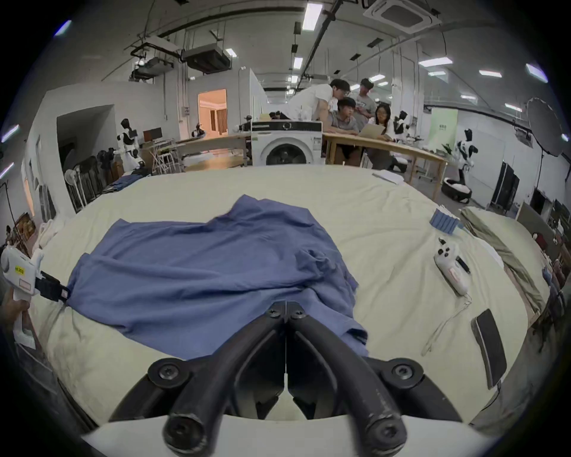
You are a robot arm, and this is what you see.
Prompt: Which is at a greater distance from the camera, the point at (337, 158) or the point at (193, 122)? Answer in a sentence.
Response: Looking at the point at (337, 158) and the point at (193, 122), the one further back is the point at (193, 122).

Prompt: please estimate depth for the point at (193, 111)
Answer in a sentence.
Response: The photo places the point at (193, 111) at a depth of 4.60m.

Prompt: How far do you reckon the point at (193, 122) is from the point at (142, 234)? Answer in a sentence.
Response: Measured point to point, the point at (193, 122) and the point at (142, 234) are 6.65m apart.

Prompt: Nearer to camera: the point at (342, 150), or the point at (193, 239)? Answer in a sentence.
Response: Of the point at (342, 150) and the point at (193, 239), the one in front from the camera's view is the point at (193, 239).

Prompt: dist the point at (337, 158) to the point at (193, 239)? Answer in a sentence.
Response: The estimated distance from the point at (193, 239) to the point at (337, 158) is 2.08m.

